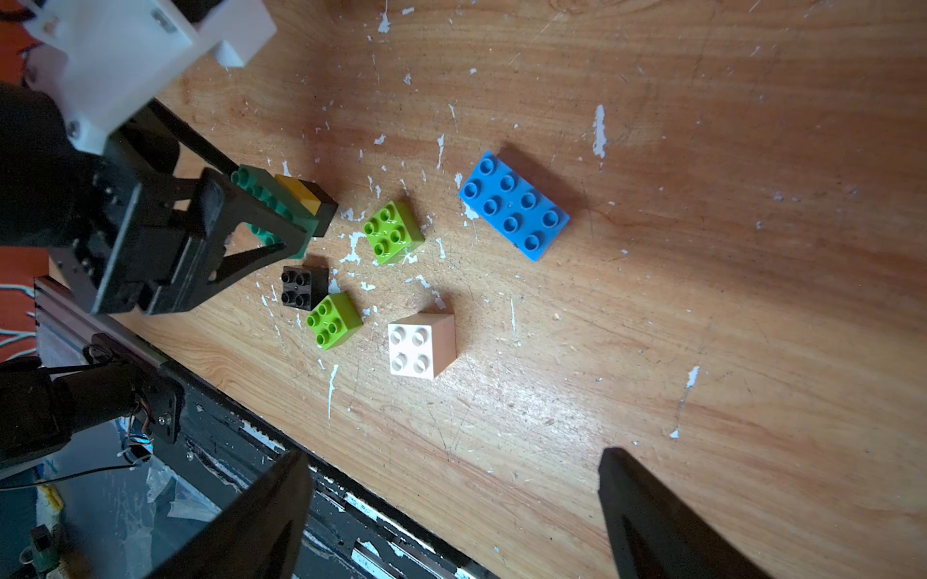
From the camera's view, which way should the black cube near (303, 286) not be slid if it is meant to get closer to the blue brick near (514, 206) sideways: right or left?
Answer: left
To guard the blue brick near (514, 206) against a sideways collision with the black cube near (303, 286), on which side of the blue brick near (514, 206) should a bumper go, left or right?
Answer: left
